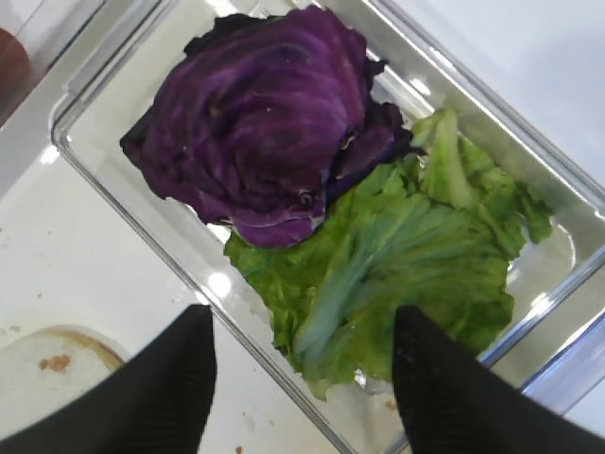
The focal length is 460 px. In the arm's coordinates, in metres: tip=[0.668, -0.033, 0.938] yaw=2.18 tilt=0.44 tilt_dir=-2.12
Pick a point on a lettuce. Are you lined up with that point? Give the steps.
Lettuce: at (397, 266)
Going straight down, the gripper lands at: (334, 297)
Gap right in the image ≈ 0.025 m
Gap up in the image ≈ 0.013 m
Image right, in the arm's axes = (cos(yaw), sin(yaw)) = (cos(2.18), sin(2.18)) = (-0.572, 0.820)
Image up, in the arm's axes = (-sin(yaw), cos(yaw)) = (-0.820, -0.572)
Move = gap right * image right + gap up * image up = 0.025 * (-0.572, 0.820) + 0.013 * (-0.820, -0.572) = (-0.025, 0.013) m
New position = tip + move = (0.668, -0.033) + (-0.025, 0.013) = (0.643, -0.020) m
Length of the move = sqrt((-0.025)^2 + 0.013^2) = 0.028 m
Lined up (within 0.02 m)? 0.028 >= 0.02, so no
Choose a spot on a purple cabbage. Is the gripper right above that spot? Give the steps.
Purple cabbage: at (266, 124)
Going straight down, the gripper lands at: (334, 297)
Gap right in the image ≈ -0.029 m
Gap up in the image ≈ 0.072 m
Image right, in the arm's axes = (cos(yaw), sin(yaw)) = (cos(2.18), sin(2.18)) = (-0.572, 0.820)
Image up, in the arm's axes = (-sin(yaw), cos(yaw)) = (-0.820, -0.572)
Move = gap right * image right + gap up * image up = -0.029 * (-0.572, 0.820) + 0.072 * (-0.820, -0.572) = (-0.042, -0.065) m
New position = tip + move = (0.668, -0.033) + (-0.042, -0.065) = (0.626, -0.098) m
Length of the move = sqrt((-0.042)^2 + (-0.065)^2) = 0.077 m
Lined up (within 0.02 m)? 0.077 >= 0.02, so no
